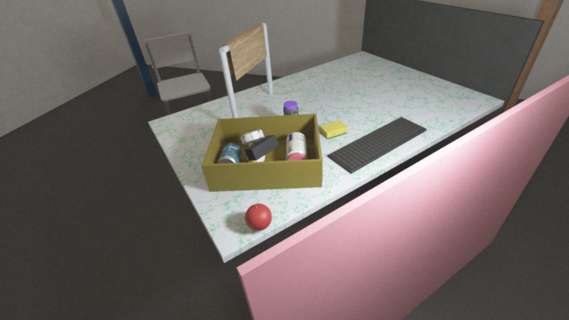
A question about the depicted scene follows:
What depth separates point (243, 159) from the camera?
118.5cm

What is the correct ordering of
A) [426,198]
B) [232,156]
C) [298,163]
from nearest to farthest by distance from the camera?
1. [426,198]
2. [298,163]
3. [232,156]

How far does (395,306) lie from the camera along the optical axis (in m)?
1.28

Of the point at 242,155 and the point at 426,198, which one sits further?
the point at 242,155

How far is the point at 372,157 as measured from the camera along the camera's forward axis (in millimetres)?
1122

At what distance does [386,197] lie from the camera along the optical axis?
2.239ft

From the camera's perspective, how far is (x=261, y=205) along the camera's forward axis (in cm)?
89.4

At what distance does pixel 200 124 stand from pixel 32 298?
1.46 m

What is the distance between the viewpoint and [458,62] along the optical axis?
1.51m

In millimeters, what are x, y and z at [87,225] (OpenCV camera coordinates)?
(-1396, 467, 2112)

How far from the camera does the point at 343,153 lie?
1149 mm

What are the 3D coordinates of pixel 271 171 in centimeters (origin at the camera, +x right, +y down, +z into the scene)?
(-4.3, 3.7, 99.3)

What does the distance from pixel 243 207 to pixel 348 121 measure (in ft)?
2.15

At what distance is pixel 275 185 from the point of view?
3.389 feet

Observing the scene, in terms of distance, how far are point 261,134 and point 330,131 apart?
314mm

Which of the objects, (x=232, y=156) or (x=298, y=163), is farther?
(x=232, y=156)

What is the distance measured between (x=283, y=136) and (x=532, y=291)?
153.9 centimetres

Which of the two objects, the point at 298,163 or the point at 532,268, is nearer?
the point at 298,163

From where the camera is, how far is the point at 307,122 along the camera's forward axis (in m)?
1.21

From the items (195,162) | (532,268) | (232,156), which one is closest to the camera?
(232,156)

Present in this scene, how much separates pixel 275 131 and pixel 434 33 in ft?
3.39

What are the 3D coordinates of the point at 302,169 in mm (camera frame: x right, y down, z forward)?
(60, 33, 987)

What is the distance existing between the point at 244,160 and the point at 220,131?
15.6 cm
